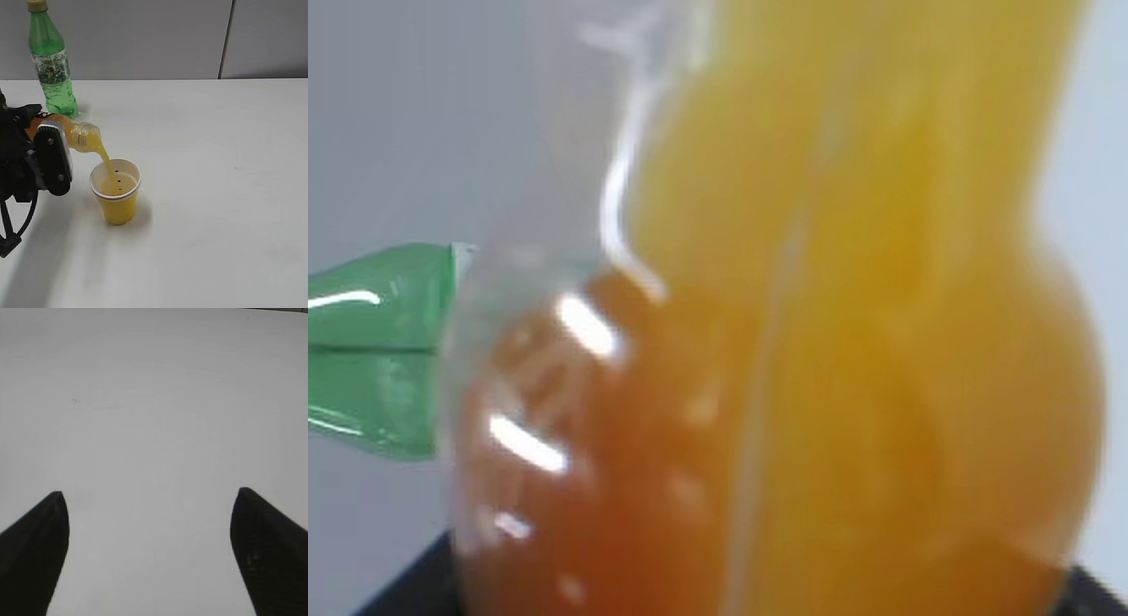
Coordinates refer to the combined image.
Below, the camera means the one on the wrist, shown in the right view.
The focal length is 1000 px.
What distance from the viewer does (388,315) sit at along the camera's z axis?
0.265 meters

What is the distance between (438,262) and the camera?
271 millimetres

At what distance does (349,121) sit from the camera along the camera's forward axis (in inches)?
14.41

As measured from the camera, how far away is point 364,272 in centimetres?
27.2

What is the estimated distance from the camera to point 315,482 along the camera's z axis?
40.9 cm

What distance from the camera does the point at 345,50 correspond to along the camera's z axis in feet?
1.183

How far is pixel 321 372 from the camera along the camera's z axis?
10.36 inches

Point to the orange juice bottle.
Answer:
(840, 383)
